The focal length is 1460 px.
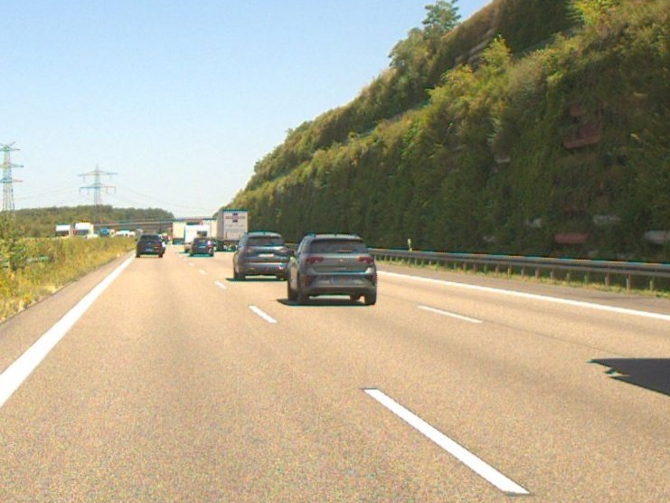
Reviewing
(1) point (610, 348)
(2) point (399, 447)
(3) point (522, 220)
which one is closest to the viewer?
(2) point (399, 447)

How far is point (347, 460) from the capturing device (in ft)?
33.3

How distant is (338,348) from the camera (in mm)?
20312

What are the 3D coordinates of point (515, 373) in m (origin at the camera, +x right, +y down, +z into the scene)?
(2.01, 1.30, 16.70)

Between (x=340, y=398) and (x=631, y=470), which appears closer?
(x=631, y=470)

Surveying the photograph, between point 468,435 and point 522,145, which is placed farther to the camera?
point 522,145

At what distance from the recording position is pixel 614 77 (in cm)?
5522

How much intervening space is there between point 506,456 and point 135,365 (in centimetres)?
768

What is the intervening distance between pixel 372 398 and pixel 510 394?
1.37 metres

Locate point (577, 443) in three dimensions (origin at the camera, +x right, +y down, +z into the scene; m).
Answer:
(1.78, 1.36, 11.06)

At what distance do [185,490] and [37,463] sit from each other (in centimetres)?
137

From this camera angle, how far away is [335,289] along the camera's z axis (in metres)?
31.8

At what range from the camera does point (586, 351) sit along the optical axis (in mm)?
19538

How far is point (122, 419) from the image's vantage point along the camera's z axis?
12113 mm

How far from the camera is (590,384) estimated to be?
1534cm

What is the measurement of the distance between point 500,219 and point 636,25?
16.5 metres

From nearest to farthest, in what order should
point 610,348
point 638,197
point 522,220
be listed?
point 610,348
point 638,197
point 522,220

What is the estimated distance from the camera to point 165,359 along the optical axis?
1803 centimetres

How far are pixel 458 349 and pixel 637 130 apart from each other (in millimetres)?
33187

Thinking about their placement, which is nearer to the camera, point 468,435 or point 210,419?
point 468,435

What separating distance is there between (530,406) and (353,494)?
482 centimetres

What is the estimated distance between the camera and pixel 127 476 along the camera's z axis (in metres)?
9.32

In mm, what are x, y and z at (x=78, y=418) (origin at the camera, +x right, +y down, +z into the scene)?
(-2160, 1344, 12174)
